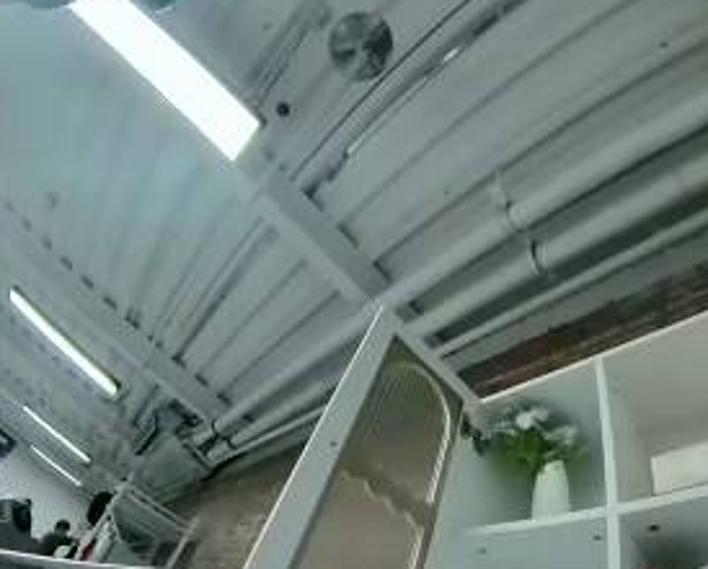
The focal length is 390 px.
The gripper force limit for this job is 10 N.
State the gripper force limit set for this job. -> The gripper force limit is 10 N.
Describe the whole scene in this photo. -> The tilted view looks up at a pale ceiling with beams, pipes and bright rectangular lights. At the lower right is a white shelf unit with an open glass-paneled door and a white vase of flowers. Part of a brick wall is visible behind it, and some people seem to be in the far lower left.
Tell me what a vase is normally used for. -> Holding flowers
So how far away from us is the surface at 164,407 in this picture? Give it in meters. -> I'd estimate 3.46 metres.
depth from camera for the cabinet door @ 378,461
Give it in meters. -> 0.54 metres, roughly.
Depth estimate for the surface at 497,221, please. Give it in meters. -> About 1.24 metres from the camera.
